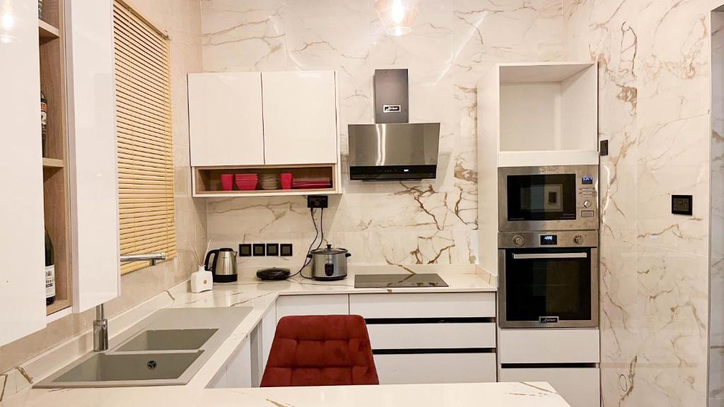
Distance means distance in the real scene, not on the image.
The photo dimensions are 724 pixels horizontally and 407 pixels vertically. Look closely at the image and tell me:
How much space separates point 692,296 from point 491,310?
1.15 meters

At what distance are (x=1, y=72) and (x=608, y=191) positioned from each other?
109 inches

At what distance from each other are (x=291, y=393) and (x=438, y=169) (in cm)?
232

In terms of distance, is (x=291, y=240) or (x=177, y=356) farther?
(x=291, y=240)

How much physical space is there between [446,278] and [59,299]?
2.47 metres

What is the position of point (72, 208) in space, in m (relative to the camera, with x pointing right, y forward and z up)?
(-0.71, 1.19, -0.01)

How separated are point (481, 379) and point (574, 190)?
1.25m

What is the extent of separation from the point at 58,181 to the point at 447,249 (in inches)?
105

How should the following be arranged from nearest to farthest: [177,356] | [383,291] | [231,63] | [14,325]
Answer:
[14,325]
[177,356]
[383,291]
[231,63]

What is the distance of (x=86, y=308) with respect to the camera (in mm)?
1246

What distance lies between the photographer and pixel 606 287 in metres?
2.77

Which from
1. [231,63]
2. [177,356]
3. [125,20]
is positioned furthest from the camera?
[231,63]

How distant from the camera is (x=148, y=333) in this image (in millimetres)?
2156

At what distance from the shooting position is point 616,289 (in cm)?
265

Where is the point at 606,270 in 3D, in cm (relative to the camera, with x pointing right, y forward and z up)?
(139, 277, -38)

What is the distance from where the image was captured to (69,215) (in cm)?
119

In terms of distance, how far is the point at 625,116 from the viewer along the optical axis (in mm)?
2521

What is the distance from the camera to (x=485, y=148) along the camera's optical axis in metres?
3.17

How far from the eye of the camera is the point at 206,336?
6.92 ft

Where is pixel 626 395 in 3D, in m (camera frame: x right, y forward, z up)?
(1.38, 2.55, -1.00)

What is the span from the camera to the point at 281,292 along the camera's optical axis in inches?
115

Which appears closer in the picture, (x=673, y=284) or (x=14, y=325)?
(x=14, y=325)
